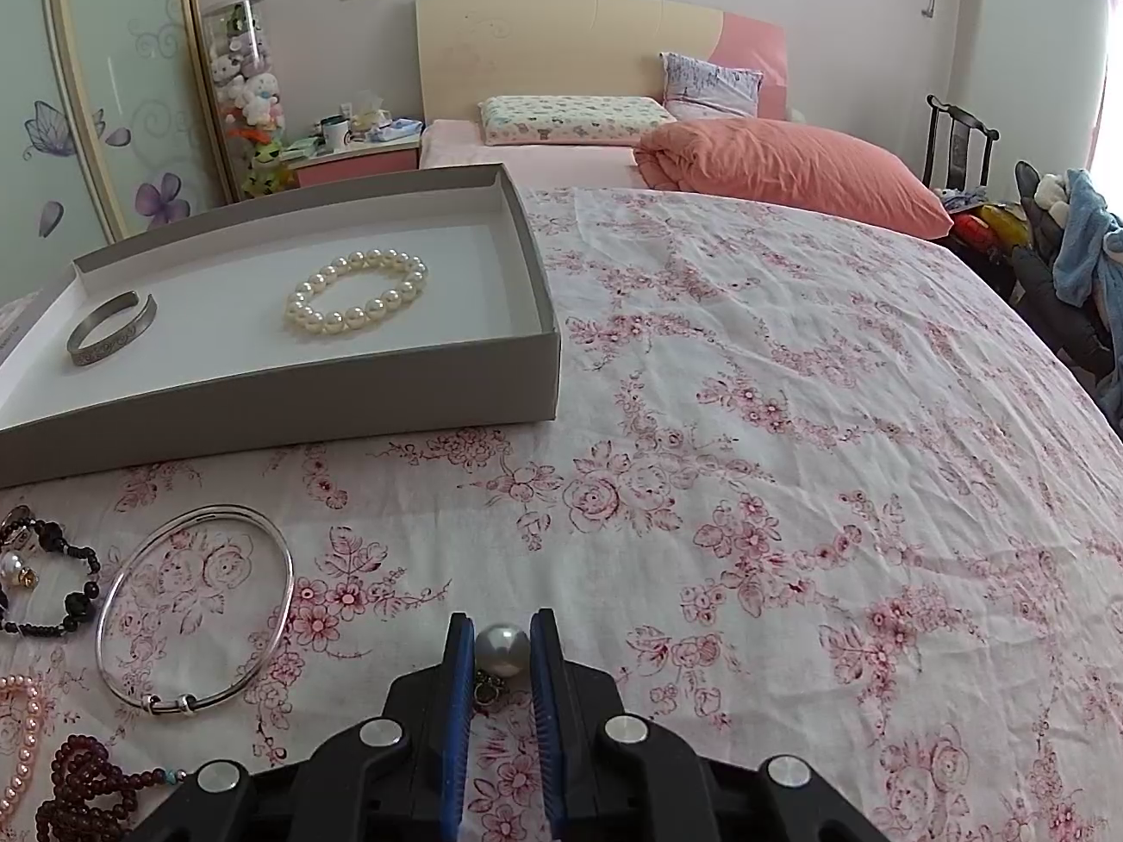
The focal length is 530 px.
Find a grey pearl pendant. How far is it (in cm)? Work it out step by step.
Location: (501, 646)
Endpoints: (502, 623), (502, 678)
Size in the image = 678 - 623 = 55 px
Real size ≈ 1.3 cm
Distance from the camera = focal length × real size / size in the image = 530 × 1.3 / 55 = 12.5 cm
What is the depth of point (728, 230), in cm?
29.2
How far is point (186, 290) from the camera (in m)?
0.266
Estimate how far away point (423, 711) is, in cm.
8.6
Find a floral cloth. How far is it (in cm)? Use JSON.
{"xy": [836, 522], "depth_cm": 14.6}
